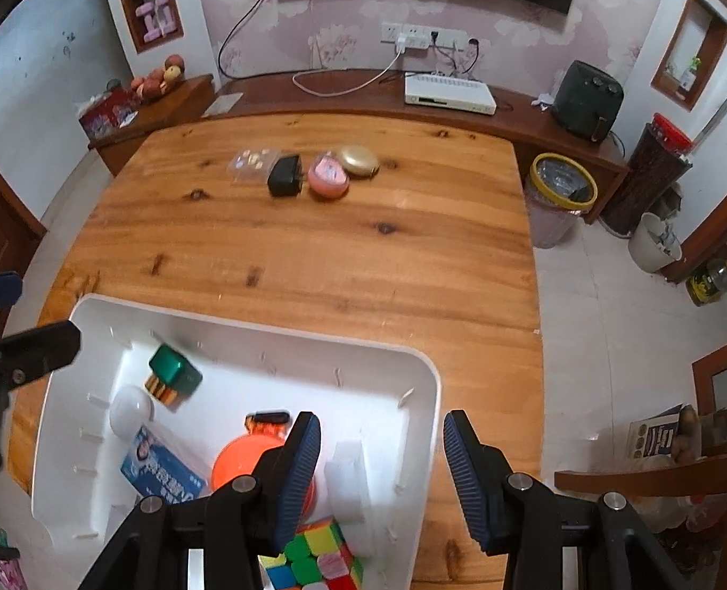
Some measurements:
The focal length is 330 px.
(1) The colour cube at (x=315, y=563) — depth? (in centimetres) Leave out the unit.
Solution: 14.9
(2) Report the point-to-point distance between the white holder at (x=349, y=481) and the bin at (x=562, y=188). (in centimetres) Leave out the unit.
Solution: 115.2
(3) How much distance lies between the green-capped gold bottle at (x=173, y=374) and the blue box at (x=163, y=470), point to point? (in centimetres) Leave out the unit.
Solution: 7.8
